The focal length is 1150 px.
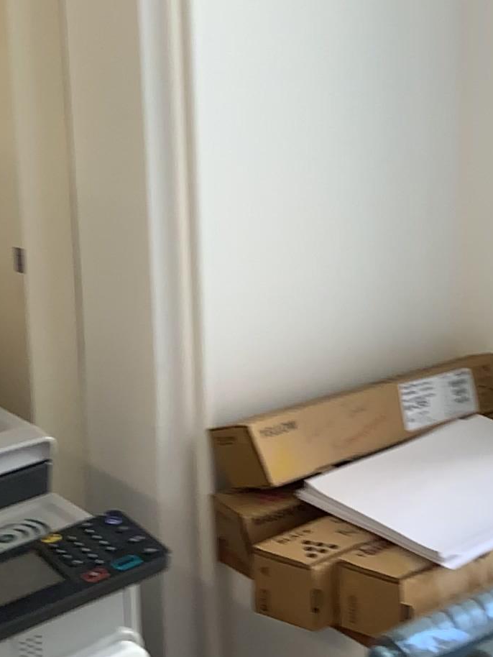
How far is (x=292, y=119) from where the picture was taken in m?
1.36

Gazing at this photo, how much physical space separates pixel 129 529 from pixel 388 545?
28 centimetres

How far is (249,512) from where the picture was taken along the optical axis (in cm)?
130

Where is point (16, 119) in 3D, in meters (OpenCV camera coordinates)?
(-0.27, -0.25, 1.36)

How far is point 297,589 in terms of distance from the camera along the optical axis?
123 centimetres

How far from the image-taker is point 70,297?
55.0 inches

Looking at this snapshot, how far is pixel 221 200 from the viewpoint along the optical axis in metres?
1.33

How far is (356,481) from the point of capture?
1.33 m

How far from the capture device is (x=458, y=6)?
59.3 inches

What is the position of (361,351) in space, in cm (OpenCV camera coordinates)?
(15, 3, 153)

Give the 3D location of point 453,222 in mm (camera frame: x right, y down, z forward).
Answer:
(291, -148, 1595)

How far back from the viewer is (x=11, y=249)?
1421mm

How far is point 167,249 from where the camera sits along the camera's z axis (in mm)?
1281
